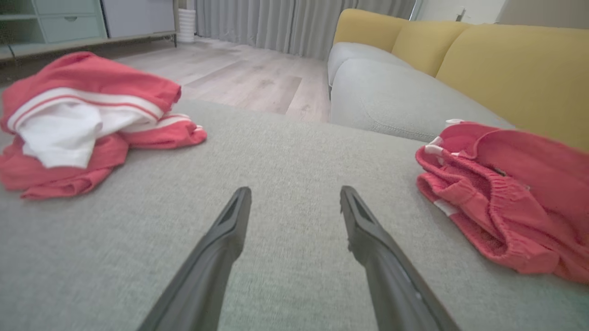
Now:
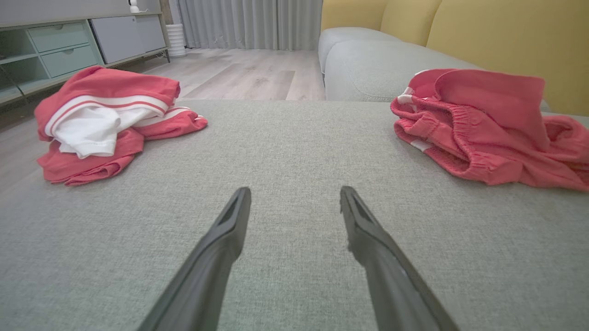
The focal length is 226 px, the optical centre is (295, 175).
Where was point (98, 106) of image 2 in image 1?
[79, 103]
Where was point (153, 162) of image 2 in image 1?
[135, 182]
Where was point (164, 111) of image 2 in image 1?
[157, 118]
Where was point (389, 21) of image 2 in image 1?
[402, 45]
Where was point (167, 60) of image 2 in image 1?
[174, 45]
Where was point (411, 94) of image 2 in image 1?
[441, 146]
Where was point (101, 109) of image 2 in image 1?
[81, 107]
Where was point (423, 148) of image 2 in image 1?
[449, 212]
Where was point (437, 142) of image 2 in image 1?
[471, 214]
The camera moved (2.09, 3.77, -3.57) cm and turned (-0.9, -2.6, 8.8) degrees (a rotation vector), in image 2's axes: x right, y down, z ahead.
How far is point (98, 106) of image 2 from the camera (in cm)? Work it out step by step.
In image 1: (79, 103)
Lens distortion: too large to triangulate
Estimated depth ≈ 24.4 cm
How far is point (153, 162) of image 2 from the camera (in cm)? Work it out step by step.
In image 1: (135, 182)
Lens distortion: small
With the camera's turn undone = (135, 182) rotated by (0.9, 2.6, -8.8) degrees = (153, 201)
Disparity in y = 201 - 162 = 39 px
Pixels from centre = 201 - 175 = 26 px
Depth = (focal length * move down - pixels from centre * move ahead) / disparity = (226 * 3.77 - 26 * (-3.57)) / 39 = (852.02 - (-92.82)) / 39 = 944.84 / 39 = 24.2 cm
